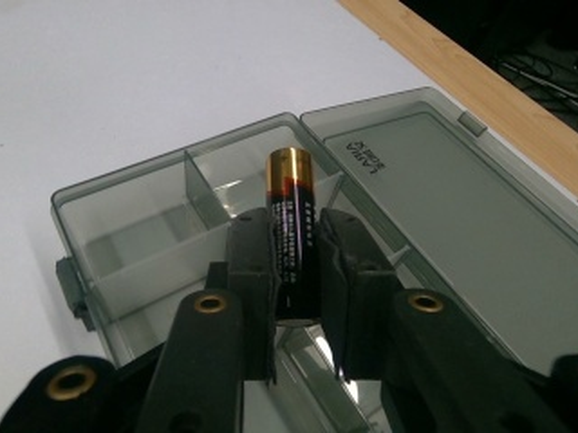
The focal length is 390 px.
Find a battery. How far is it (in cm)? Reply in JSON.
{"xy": [289, 202], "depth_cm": 9.2}
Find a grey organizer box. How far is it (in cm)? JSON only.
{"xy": [486, 239], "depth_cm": 23.1}
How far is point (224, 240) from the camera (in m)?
0.180
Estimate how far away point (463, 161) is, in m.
0.263
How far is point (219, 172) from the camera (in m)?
0.220
